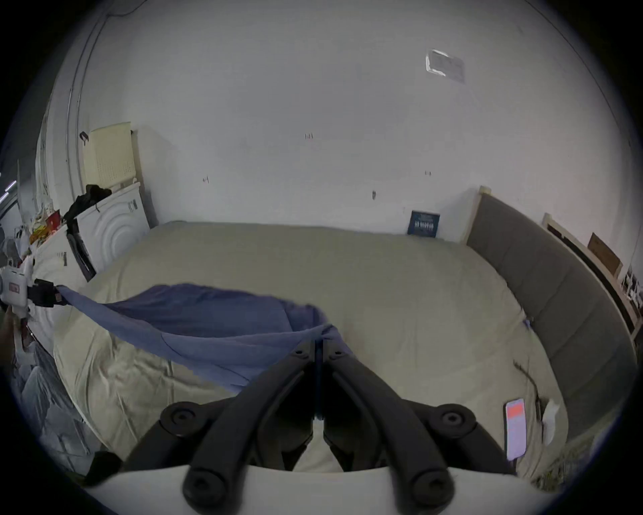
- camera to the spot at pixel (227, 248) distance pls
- ~78.0 cm
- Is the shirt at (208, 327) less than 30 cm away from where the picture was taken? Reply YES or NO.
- NO
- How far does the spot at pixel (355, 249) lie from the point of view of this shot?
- ~80.0 cm
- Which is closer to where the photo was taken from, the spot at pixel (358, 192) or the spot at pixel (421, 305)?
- the spot at pixel (421, 305)
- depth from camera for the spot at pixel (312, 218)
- ~102.6 cm
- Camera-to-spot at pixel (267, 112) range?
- ~73.9 cm
